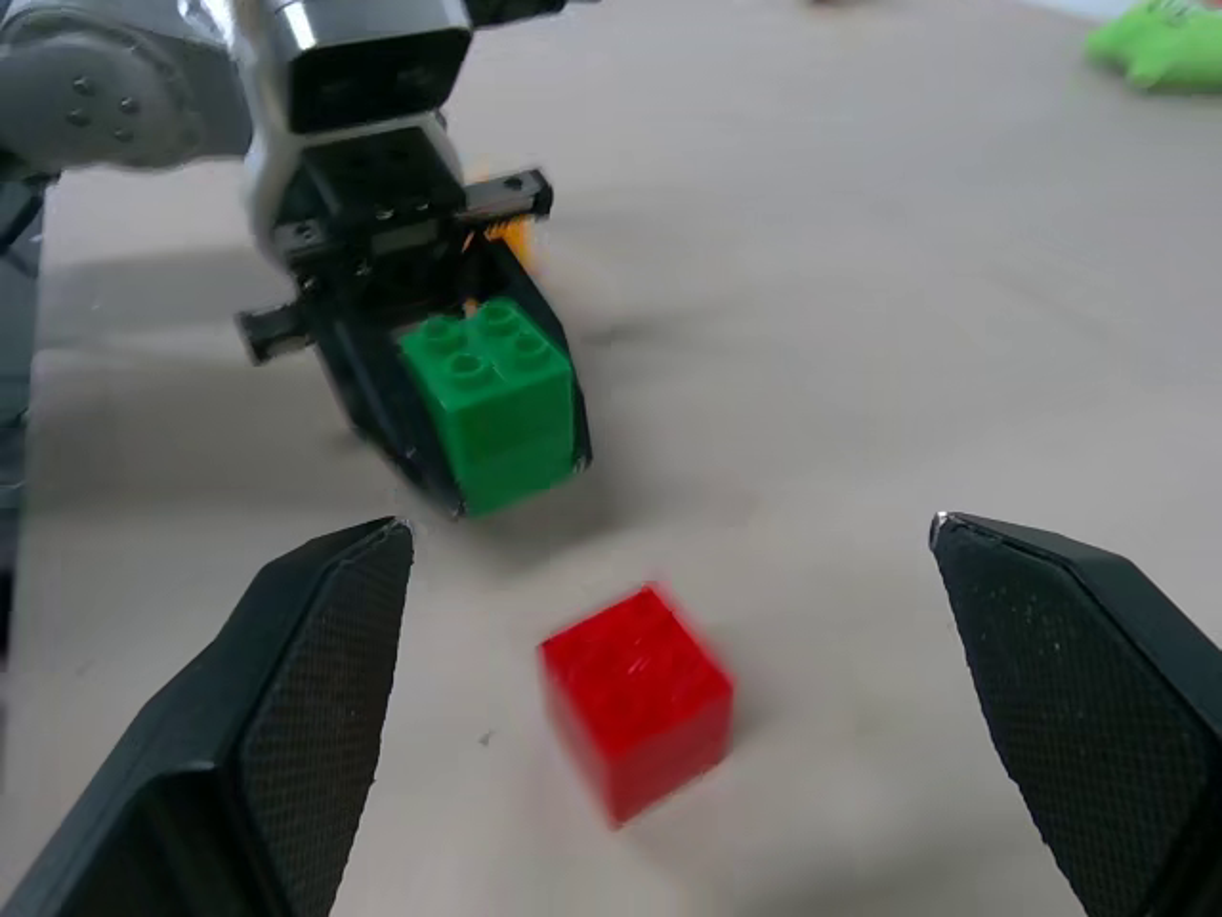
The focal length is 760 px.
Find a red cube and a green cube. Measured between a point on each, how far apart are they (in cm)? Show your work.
Red cube: at (638, 696), depth ≈ 14.8 cm
Green cube: at (493, 381), depth ≈ 16.8 cm
Gap in the image plane ≈ 7.1 cm
Depth gap = 16.8 − 14.8 = 2.0 cm
Total distance = √(gap in the image plane² + depth gap²) = √(7.1² + 2.0²) = 7.4 cm
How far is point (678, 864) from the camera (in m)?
0.16
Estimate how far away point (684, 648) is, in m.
0.15
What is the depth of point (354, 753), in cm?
7.7
